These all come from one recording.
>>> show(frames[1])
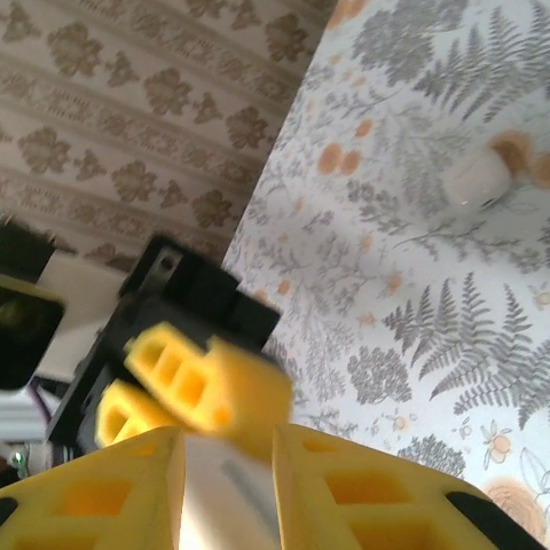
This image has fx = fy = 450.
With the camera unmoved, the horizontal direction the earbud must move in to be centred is left.
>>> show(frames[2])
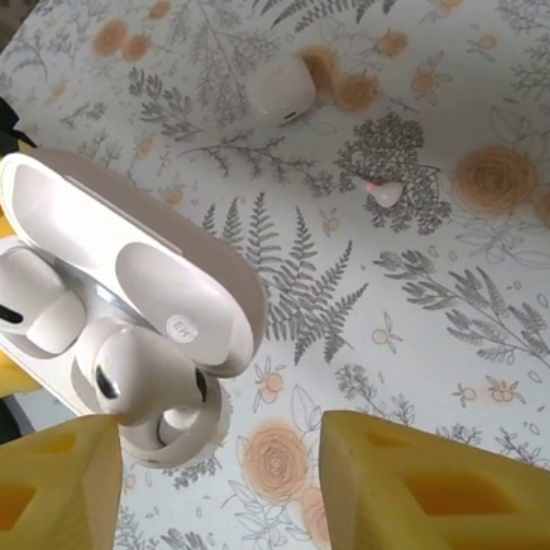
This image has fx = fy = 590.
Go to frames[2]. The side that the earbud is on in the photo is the left.
